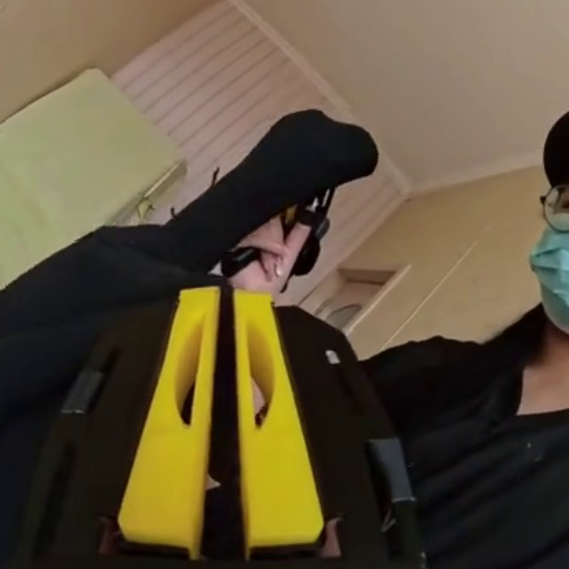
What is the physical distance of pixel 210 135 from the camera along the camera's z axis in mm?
2529

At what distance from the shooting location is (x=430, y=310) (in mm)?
1465

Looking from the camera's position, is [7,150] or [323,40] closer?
[7,150]

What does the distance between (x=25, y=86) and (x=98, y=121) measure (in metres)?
0.493

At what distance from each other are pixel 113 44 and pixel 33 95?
63.7cm

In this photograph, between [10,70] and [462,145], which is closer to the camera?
[10,70]

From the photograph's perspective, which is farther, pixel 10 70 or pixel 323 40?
pixel 323 40

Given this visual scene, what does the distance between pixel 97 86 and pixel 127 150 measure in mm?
501

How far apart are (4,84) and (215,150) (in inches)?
55.28

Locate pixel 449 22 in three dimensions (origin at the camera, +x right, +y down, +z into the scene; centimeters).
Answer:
(89.4, -134.0, 167.6)

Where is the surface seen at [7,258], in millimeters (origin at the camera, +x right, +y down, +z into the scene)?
(-1505, -156, 1777)

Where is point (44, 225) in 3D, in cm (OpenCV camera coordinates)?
(-131.8, -34.2, 187.8)

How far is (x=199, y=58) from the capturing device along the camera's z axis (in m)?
2.524

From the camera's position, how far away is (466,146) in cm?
227.3

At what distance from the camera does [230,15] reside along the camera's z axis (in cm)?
260.4

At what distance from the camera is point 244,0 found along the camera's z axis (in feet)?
8.311

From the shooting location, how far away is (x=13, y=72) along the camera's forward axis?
1536mm

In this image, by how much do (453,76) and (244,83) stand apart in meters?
1.449

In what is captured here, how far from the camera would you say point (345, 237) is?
9.148 ft

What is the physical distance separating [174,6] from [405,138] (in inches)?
74.03

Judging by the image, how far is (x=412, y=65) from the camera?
2.086 m
